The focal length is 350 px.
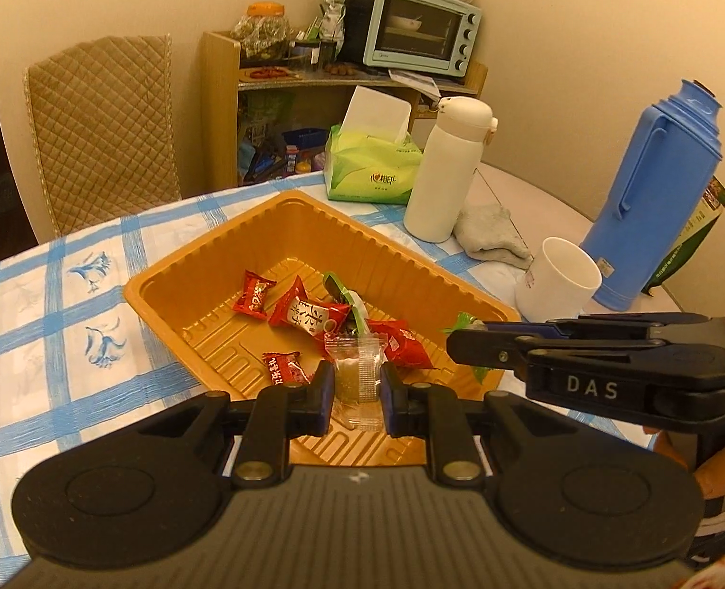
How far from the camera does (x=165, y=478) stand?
0.173 feet

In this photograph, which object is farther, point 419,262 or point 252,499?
point 419,262

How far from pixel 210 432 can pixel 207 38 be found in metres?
1.171

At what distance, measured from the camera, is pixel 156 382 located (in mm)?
261

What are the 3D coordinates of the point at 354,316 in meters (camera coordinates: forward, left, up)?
(0.314, 0.007, -0.020)

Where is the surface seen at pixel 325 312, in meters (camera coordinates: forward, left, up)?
(0.303, 0.032, -0.015)

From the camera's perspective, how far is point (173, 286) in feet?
0.908

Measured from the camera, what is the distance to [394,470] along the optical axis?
6.2 cm

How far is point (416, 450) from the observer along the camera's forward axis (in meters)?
0.260

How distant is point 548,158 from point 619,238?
778 mm

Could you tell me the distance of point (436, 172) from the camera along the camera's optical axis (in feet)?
1.309

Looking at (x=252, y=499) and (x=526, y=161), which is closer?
(x=252, y=499)

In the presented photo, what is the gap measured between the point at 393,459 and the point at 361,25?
1132 millimetres

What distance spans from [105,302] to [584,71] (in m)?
1.268

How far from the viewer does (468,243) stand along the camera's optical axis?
44.5 cm

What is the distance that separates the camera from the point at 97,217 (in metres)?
0.831

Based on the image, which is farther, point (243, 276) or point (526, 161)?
point (526, 161)
